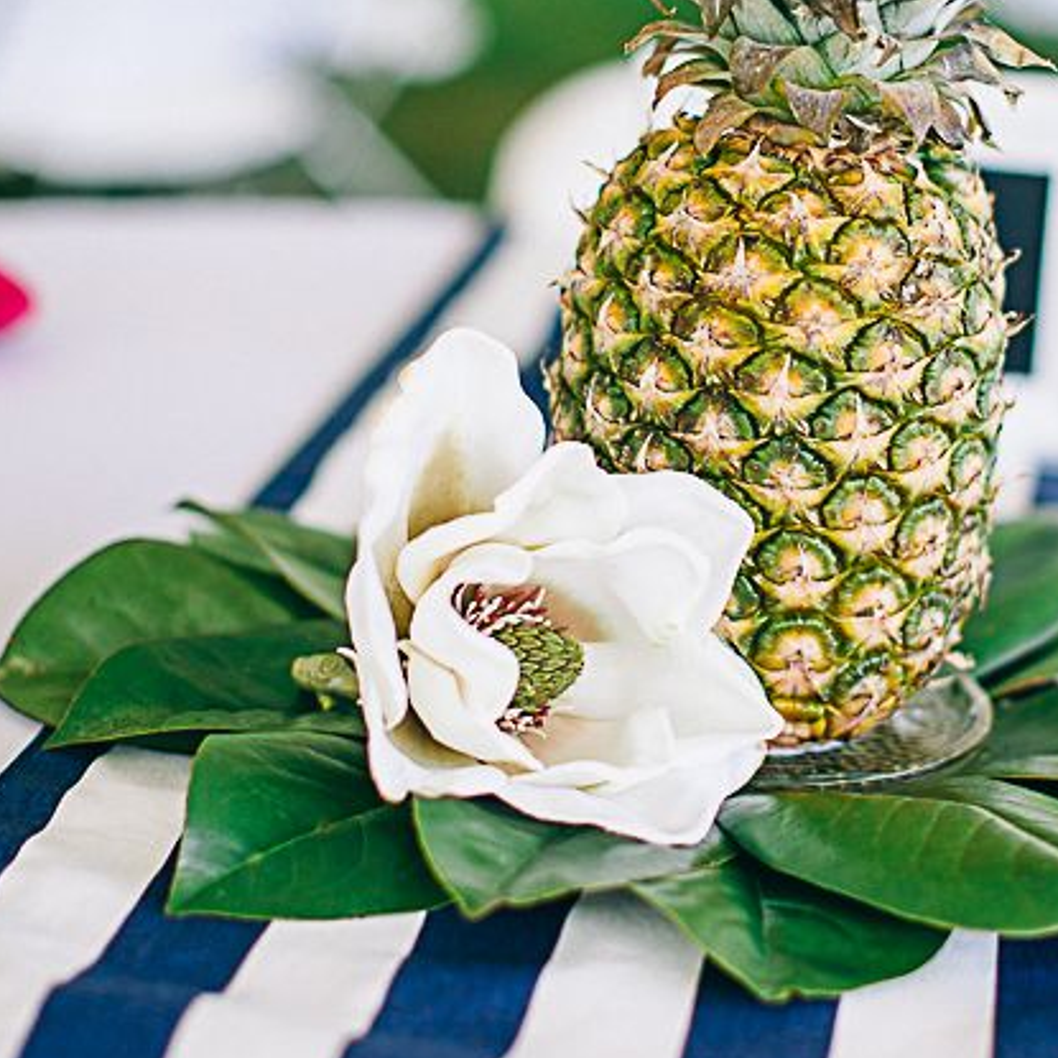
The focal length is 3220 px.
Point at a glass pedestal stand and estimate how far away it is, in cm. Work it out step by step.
Position in the image: (888, 743)
Opposite edges: (748, 791), (990, 707)
Span in the image = sqrt((990 - 748)**2 + (791 - 707)**2) = 256 px
Real span ~ 6.4 cm
Distance from the camera = focal length * real span / span in the image = 3220 * 6.4 / 256 = 80.5 cm
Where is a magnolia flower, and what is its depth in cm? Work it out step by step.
Position in the image: (546, 618)
Opposite edges: (398, 388), (699, 837)
Span in the image = sqrt((699 - 398)**2 + (837 - 388)**2) = 541 px
Real span ~ 12.4 cm
Distance from the camera = focal length * real span / span in the image = 3220 * 12.4 / 541 = 73.8 cm
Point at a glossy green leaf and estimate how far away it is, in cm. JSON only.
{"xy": [957, 852], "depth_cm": 71.2}
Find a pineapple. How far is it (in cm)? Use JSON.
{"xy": [827, 36], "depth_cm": 77.3}
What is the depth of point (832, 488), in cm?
76.9
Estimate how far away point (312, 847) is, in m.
0.72
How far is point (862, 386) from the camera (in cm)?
76.4
